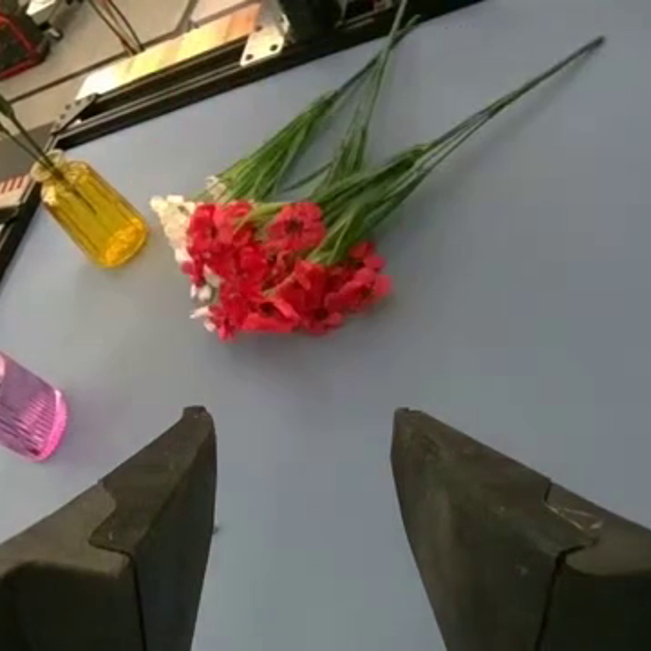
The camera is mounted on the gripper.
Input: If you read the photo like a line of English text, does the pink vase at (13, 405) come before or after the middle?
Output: before
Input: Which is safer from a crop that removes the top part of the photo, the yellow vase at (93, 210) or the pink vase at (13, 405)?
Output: the pink vase
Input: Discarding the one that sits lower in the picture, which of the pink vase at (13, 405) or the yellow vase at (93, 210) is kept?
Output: the yellow vase
